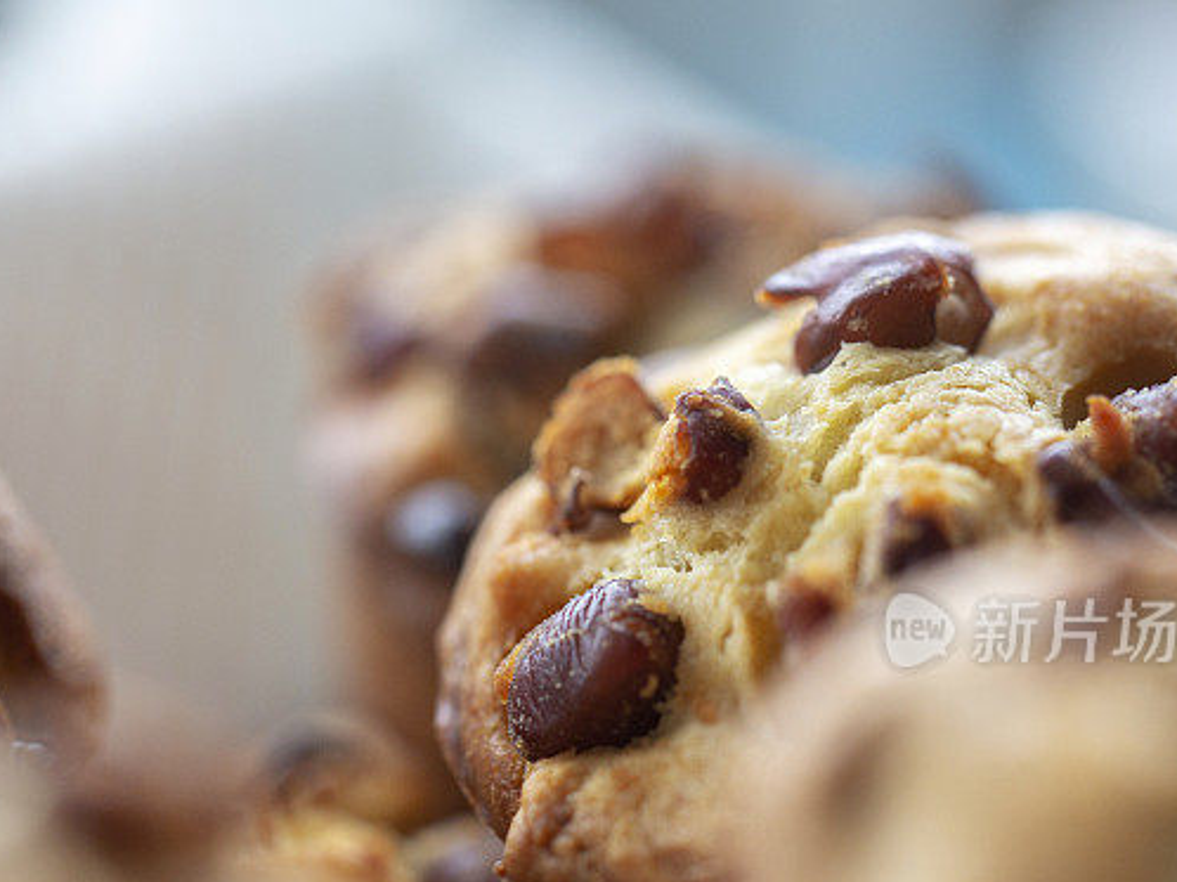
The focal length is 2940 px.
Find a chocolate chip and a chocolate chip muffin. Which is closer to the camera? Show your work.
Chocolate chip: at (1159, 462), depth ≈ 13.3 cm
Chocolate chip muffin: at (499, 370), depth ≈ 23.4 cm
Comparison: 13.3 < 23.4
Answer: chocolate chip
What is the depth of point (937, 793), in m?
0.11
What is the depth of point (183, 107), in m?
0.29
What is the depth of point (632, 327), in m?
0.24
